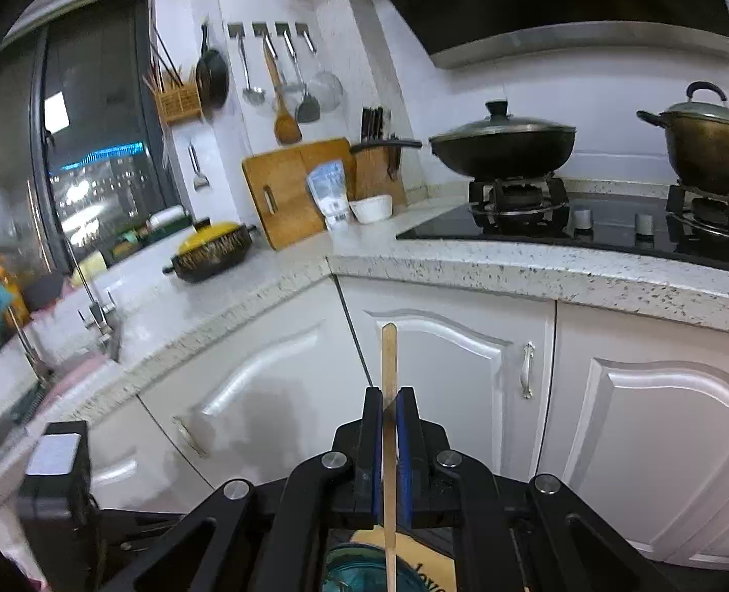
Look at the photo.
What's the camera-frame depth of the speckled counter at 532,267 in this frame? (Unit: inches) 13.2
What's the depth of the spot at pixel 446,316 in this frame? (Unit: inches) 19.7
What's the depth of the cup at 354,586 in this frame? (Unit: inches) 7.7
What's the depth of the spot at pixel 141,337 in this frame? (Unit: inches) 20.6
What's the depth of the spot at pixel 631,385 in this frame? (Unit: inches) 11.7
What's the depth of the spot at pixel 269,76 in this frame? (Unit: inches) 30.5
